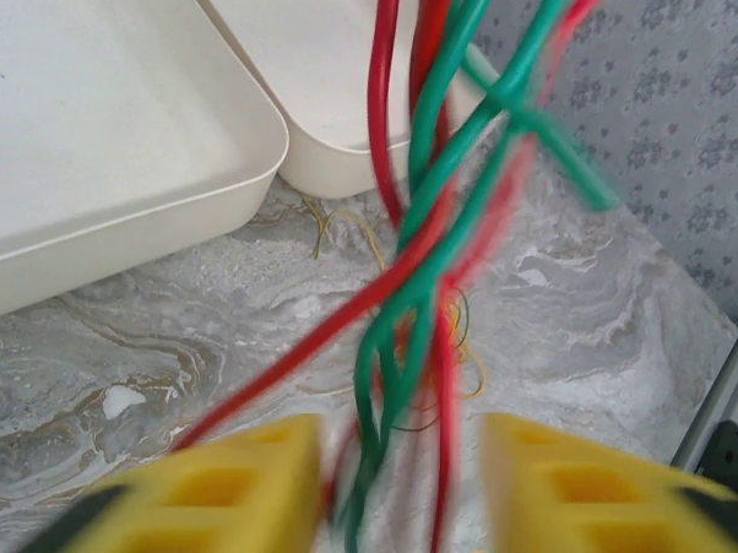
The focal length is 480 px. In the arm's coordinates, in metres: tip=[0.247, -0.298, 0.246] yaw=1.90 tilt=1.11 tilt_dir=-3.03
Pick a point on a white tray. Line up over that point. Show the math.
White tray: at (141, 145)
Spot straight below the gripper: (238, 545)
Offset right in the picture ≈ -0.125 m
Offset up in the picture ≈ 0.260 m
Picture right, in the arm's axes = (cos(yaw), sin(yaw)) = (cos(1.90), sin(1.90)) = (-0.323, 0.946)
Picture up, in the arm's axes = (-sin(yaw), cos(yaw)) = (-0.946, -0.323)
Move = offset right · picture right + offset up · picture up = -0.125 · (-0.323, 0.946) + 0.260 · (-0.946, -0.323) = (-0.206, -0.202) m
Goal = tip + move = (0.247, -0.298) + (-0.206, -0.202) = (0.041, -0.500) m
Length of the move = √((-0.206)² + (-0.202)²) = 0.289 m
Already lined up (within 0.02 m)? 0.289 ≥ 0.02, so no
